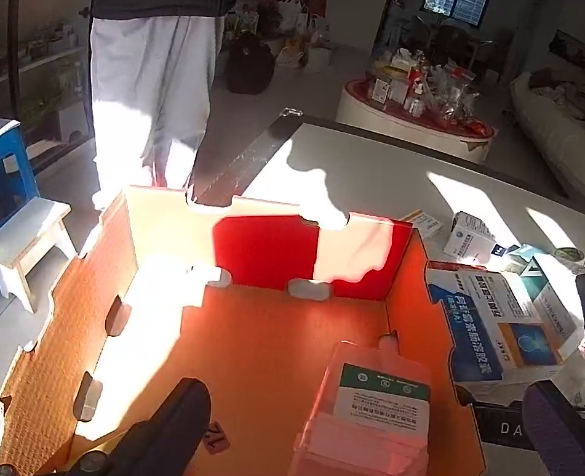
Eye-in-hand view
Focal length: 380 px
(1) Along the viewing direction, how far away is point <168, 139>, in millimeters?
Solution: 920 millimeters.
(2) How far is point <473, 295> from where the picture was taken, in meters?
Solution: 0.313 meters.
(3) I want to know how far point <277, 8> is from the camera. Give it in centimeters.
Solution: 316.8 centimeters.
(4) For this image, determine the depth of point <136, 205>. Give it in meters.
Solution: 0.283 meters.
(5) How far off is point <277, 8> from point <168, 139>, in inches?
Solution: 117.4 inches.
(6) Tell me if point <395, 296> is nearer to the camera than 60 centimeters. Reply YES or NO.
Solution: YES.
